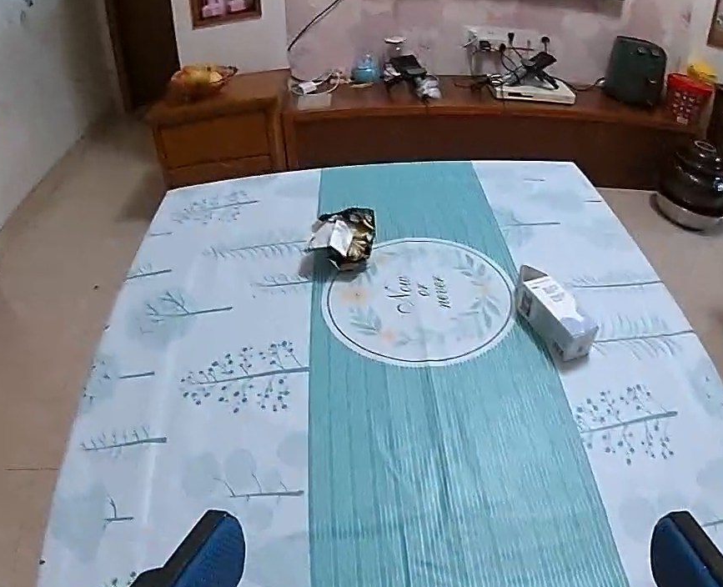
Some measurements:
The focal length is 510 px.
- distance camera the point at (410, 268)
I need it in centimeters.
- 57.2cm.
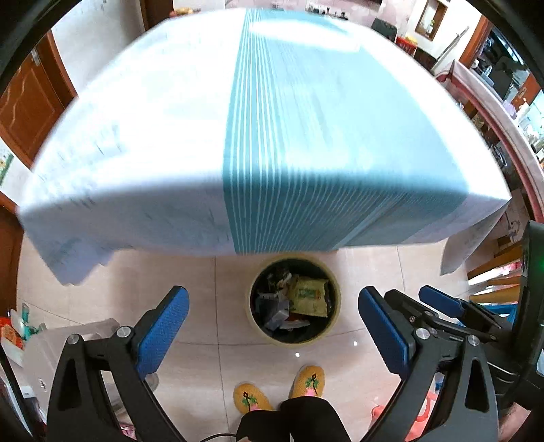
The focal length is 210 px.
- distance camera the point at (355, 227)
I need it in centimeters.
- 17.7cm.
